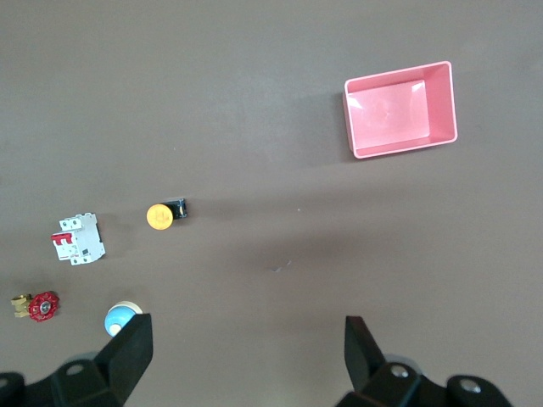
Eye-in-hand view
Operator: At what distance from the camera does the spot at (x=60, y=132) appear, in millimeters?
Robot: Around 548 mm.
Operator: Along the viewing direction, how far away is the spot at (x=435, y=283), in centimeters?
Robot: Maybe 56 cm.
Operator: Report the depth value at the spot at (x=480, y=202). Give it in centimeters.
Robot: It's 54 cm away.
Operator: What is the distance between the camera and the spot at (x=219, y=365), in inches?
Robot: Depth: 24 in.
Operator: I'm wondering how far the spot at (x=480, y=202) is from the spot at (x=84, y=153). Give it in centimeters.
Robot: That's roughly 67 cm.
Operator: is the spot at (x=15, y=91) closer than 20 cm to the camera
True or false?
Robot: false
